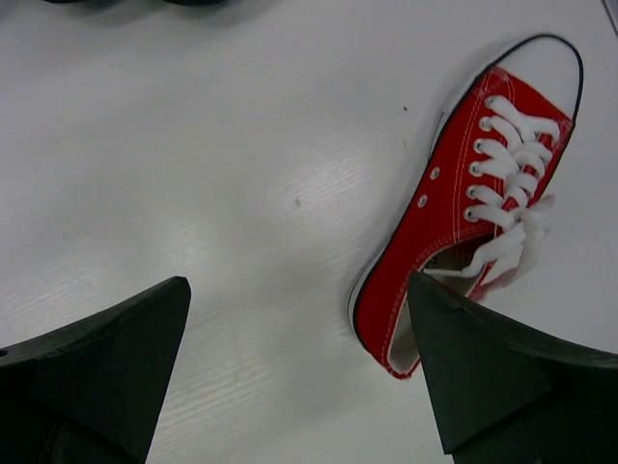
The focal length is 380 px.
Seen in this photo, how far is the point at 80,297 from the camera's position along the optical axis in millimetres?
267

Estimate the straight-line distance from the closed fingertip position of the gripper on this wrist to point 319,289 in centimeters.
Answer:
13.2

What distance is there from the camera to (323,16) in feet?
0.926

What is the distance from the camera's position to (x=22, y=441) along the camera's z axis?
0.066 m

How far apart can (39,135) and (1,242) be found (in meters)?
0.079

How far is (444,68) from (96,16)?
258 millimetres

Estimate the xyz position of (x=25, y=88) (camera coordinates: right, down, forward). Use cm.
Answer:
(-20.1, -10.3, 26.6)

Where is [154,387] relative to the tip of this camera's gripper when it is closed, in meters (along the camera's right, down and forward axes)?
(-0.043, 0.027, -0.033)

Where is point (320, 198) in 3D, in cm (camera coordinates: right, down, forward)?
(0.7, -2.6, 28.0)

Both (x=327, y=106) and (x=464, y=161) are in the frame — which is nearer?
(x=464, y=161)

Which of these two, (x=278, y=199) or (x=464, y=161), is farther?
(x=278, y=199)

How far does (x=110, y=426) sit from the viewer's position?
91 millimetres

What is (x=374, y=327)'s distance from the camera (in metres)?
0.230

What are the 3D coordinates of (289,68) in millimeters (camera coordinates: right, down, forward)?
(-16, -122, 280)

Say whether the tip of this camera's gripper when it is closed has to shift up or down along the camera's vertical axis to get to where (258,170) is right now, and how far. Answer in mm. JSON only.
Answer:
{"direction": "up", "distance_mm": 66}

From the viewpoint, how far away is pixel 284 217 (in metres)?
0.278

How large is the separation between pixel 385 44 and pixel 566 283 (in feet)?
0.754

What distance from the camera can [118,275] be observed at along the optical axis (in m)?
0.269

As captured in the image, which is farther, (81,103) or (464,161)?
(81,103)

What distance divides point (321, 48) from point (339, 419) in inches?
10.77

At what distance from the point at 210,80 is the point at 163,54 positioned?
0.039m

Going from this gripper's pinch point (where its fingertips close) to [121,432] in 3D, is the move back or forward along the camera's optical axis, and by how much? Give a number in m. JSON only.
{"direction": "back", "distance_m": 0.053}

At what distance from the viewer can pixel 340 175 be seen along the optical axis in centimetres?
28.1

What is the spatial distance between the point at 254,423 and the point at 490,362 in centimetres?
23.5

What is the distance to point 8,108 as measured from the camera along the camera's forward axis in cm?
26.5
